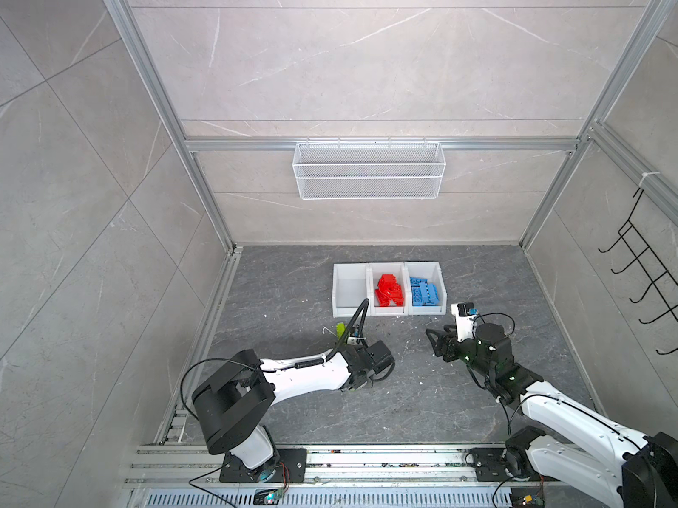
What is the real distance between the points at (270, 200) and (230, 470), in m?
0.814
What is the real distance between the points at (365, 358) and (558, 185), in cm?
88.3
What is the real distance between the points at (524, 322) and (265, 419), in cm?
84.2
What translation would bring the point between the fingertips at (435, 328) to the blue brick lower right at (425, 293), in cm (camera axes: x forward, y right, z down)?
17.1, 0.6, -8.2
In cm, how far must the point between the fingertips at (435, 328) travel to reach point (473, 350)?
14.4
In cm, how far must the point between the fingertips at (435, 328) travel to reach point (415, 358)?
14.5
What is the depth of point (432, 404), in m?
0.848
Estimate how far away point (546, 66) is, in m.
0.797
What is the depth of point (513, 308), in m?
1.049
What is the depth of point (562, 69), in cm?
80.5
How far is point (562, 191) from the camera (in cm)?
105.4
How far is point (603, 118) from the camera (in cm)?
87.3
